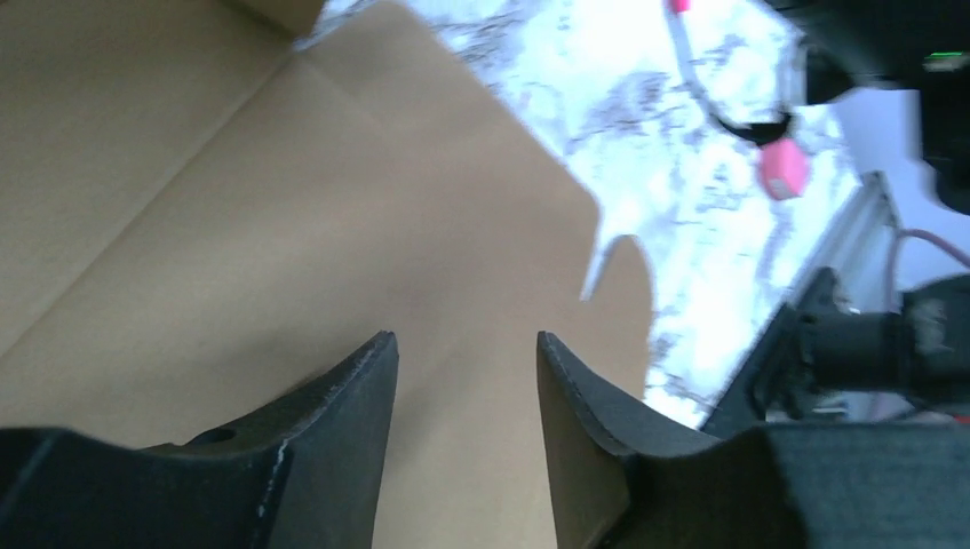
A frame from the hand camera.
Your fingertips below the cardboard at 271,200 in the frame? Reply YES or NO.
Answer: YES
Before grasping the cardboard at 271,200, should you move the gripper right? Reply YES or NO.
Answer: NO
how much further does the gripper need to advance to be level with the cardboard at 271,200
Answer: approximately 59 millimetres
